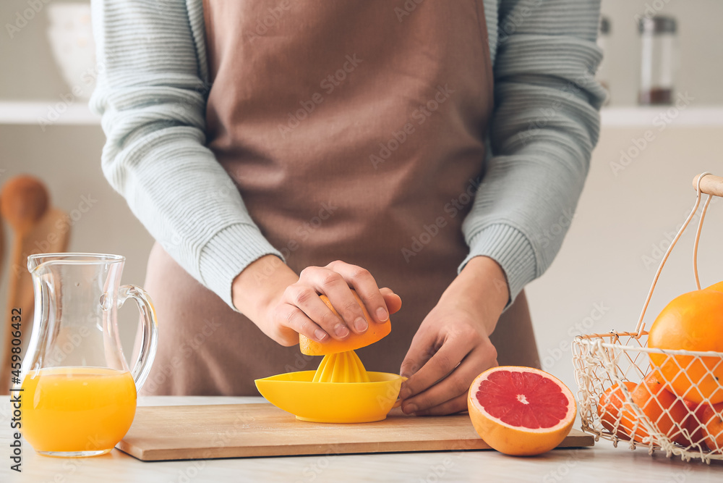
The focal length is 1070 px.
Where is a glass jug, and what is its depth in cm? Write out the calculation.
Pixel: (81, 355)
Opposite edges: (75, 456), (87, 253)
Size in the image = √((87 − 75)² + (456 − 253)²) = 203 px
True size ≈ 17.3 cm
Depth = focal length × true size / size in the image = 1070 × 17.3 / 203 = 91.2 cm
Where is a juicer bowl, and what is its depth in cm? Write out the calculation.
Pixel: (332, 397)
Opposite edges: (259, 391), (396, 398)
Size in the image = √((396 − 259)² + (398 − 391)²) = 137 px
True size ≈ 13.4 cm
Depth = focal length × true size / size in the image = 1070 × 13.4 / 137 = 104.7 cm
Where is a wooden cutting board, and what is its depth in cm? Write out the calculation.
Pixel: (290, 435)
Opposite edges: (127, 435), (590, 435)
Size in the image = 590 − 127 = 463 px
True size ≈ 42.6 cm
Depth = focal length × true size / size in the image = 1070 × 42.6 / 463 = 98.4 cm
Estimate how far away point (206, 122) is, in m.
1.45
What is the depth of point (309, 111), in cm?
138.8
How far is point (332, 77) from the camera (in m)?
1.38
